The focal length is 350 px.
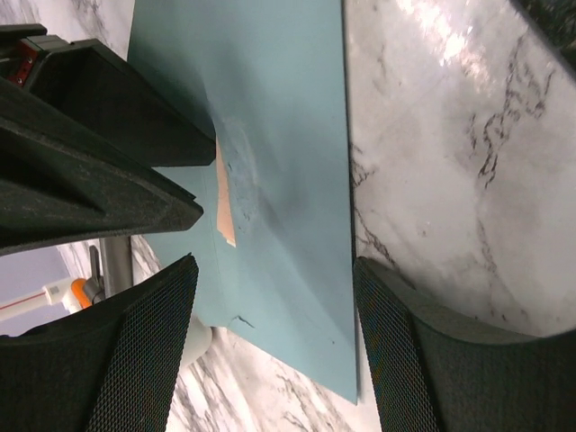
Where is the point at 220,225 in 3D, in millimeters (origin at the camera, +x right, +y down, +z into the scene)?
(-43, 3, 217)

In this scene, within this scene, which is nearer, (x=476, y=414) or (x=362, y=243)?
(x=476, y=414)

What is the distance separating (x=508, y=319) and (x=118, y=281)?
35.1 cm

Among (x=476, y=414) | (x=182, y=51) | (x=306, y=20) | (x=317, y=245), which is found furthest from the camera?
(x=182, y=51)

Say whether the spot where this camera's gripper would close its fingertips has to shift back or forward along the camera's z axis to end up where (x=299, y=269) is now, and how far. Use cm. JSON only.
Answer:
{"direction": "forward", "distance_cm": 2.8}

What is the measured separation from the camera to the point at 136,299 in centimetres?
9.7

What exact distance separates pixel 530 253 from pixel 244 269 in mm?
148

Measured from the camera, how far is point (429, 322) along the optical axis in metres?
0.081

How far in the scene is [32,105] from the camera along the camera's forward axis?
108 mm

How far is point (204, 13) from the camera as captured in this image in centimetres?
17.6

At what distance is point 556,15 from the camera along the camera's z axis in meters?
0.089

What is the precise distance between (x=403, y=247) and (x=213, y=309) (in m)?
0.163

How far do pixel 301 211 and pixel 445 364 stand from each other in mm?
106

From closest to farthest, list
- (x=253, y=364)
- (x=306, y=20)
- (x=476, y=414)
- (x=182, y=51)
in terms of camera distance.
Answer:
(x=476, y=414) < (x=306, y=20) < (x=182, y=51) < (x=253, y=364)

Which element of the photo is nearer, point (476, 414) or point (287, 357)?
point (476, 414)

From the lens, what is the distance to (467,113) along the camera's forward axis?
107 mm

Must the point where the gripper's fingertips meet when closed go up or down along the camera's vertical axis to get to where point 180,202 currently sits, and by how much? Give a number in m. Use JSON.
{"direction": "up", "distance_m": 0.025}

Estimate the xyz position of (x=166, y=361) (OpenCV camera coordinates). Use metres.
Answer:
(-0.040, 0.045, 0.112)

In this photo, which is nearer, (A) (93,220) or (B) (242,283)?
(A) (93,220)

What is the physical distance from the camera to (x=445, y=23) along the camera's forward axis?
0.104 metres

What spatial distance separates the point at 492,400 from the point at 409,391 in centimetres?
3.1

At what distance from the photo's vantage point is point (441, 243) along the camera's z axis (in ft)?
0.406

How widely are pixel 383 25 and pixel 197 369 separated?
30.3 cm

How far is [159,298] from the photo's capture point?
0.106m

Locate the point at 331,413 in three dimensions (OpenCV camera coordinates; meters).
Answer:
(0.023, 0.107, 0.195)

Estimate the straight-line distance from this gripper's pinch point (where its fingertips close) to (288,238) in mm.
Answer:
29

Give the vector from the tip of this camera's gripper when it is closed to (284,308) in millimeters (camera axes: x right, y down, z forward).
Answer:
(3, 30, 45)
